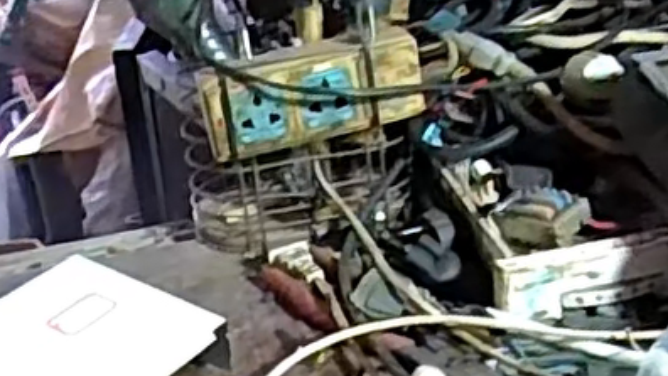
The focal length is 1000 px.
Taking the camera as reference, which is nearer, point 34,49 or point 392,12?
point 392,12

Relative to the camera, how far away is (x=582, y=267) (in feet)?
1.927

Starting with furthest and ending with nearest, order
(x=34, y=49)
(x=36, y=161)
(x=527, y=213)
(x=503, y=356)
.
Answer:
(x=34, y=49), (x=36, y=161), (x=527, y=213), (x=503, y=356)

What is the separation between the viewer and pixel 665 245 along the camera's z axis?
59.8cm

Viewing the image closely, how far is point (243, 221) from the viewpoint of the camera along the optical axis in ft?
2.255

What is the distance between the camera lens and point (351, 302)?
59.4 centimetres

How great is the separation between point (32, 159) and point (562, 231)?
150.0 centimetres

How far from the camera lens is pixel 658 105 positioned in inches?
22.57

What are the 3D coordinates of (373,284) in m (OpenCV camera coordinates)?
(0.023, 0.058, 0.608)

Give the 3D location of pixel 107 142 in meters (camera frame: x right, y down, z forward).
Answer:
(-0.409, -0.082, 1.782)

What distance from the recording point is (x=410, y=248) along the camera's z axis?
25.21 inches

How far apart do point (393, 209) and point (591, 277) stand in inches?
6.31

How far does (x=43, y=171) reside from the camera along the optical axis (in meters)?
1.906

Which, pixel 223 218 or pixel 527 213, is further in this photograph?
pixel 223 218

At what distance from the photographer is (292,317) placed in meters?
0.614

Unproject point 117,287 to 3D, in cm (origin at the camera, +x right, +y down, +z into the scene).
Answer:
(-12.6, 5.8, 57.7)

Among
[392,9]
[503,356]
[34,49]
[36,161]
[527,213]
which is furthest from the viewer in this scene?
[34,49]

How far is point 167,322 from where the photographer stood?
545 millimetres

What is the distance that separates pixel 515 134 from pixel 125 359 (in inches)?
11.74

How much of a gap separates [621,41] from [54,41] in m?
1.931

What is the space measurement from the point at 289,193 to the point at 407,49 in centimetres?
13.3

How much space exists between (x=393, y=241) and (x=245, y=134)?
0.415ft
